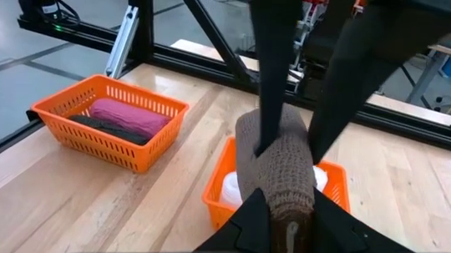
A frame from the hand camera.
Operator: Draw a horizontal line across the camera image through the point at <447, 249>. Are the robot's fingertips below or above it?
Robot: Above
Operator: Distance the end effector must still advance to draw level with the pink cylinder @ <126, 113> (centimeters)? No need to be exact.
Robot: Approx. 27 centimeters
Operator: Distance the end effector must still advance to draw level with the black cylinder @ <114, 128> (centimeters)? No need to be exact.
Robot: Approx. 24 centimeters
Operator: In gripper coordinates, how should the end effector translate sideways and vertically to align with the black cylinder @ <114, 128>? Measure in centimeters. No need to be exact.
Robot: 19 centimeters to the left, then 4 centimeters down
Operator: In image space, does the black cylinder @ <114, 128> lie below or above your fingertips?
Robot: Above
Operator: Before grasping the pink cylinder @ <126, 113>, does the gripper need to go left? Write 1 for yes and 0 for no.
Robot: 1
